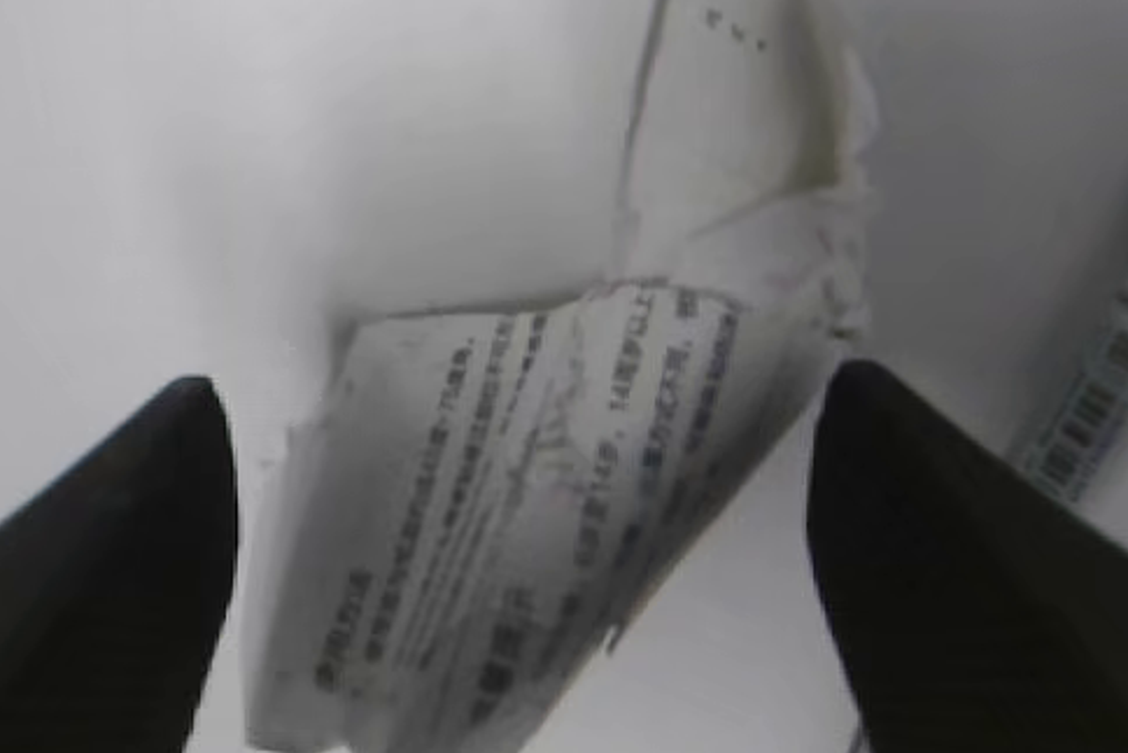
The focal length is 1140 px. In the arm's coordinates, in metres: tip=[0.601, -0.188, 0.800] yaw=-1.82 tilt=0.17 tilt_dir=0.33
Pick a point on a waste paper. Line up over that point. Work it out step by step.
Waste paper: pixel (572, 483)
Spot straight below the gripper: (529, 458)
Offset right in the picture ≈ 0.005 m
Offset up in the picture ≈ 0.004 m
Picture right, in the arm's axes = (cos(yaw), sin(yaw)) = (cos(-1.82), sin(-1.82)) = (-0.247, -0.969)
Picture up, in the arm's axes = (-sin(yaw), cos(yaw)) = (0.969, -0.247)
Move = offset right × picture right + offset up × picture up = 0.005 × (-0.247, -0.969) + 0.004 × (0.969, -0.247) = (0.003, -0.006) m
New position = tip + move = (0.601, -0.188) + (0.003, -0.006) = (0.604, -0.194) m
Distance to move = √(0.003² + (-0.006)²) = 0.007 m
Lined up before the move (within 0.02 m)? 0.007 < 0.02, so yes
